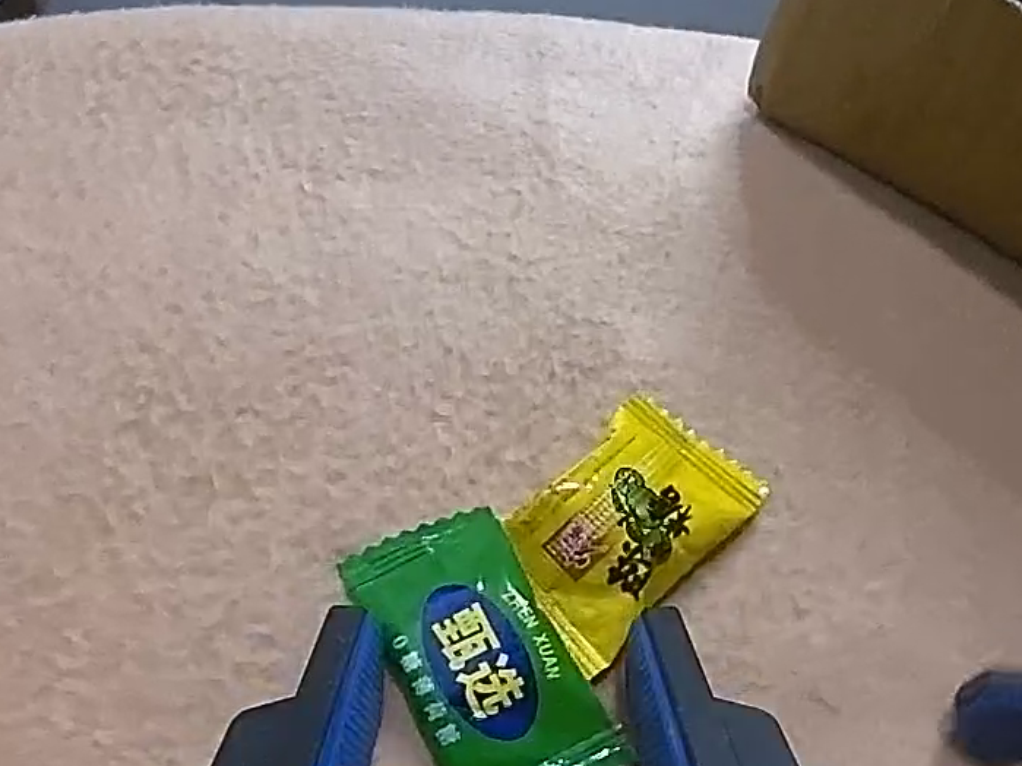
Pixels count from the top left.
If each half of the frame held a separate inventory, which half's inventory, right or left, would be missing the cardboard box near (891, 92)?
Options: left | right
left

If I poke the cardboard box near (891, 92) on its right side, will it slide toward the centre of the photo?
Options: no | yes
yes

